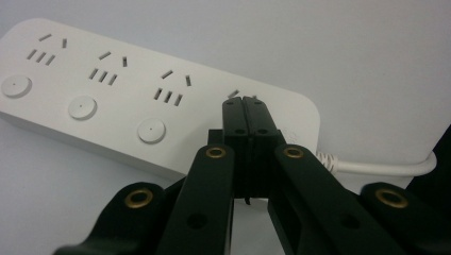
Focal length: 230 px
> What distance is the round button seen at <82, 107> from the camera at? (in millimeters) Number only.
129
> Any idea how wide the round button seen at <82, 107> is? (in millimeters) Number only.
15
